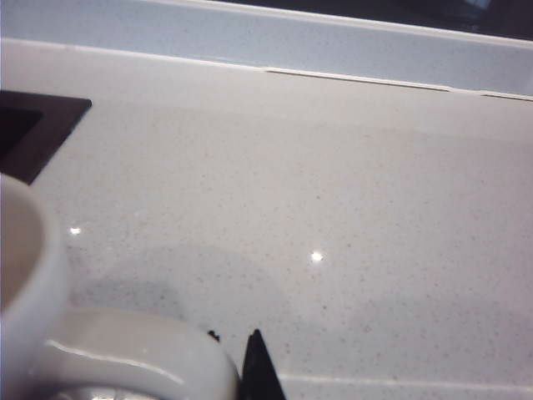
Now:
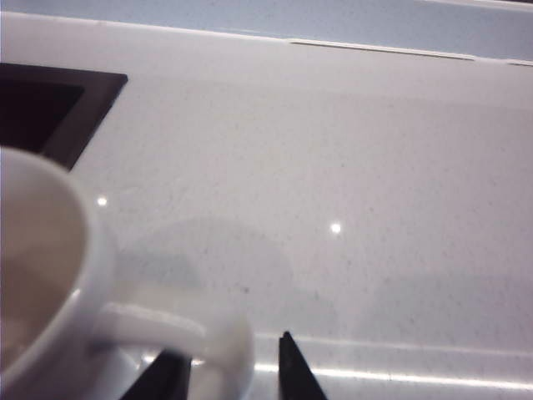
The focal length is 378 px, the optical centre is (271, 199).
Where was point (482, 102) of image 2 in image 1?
[458, 132]
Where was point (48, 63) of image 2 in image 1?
[7, 86]
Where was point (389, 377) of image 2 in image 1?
out of view
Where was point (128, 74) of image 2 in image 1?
[92, 100]
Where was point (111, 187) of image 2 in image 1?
[62, 219]
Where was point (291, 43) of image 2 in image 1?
[266, 71]
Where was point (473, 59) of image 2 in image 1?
[448, 91]
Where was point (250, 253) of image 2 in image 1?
[214, 295]
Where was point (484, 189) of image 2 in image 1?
[465, 222]
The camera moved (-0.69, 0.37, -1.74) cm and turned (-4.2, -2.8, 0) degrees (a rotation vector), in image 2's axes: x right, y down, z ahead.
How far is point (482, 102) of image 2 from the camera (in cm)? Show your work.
Match in image 1: (458, 132)
Lens distortion: small
Corrected for the turn = (458, 132) rotated by (4.2, 2.8, 0) degrees = (485, 101)
Disparity in x = 485 - 482 = 3 px, too small to triangulate
Depth by eye ≈ 34.2 cm
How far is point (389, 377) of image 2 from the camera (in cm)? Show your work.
Match in image 1: out of view, so can't triangulate
Depth by eye ≈ 16.4 cm
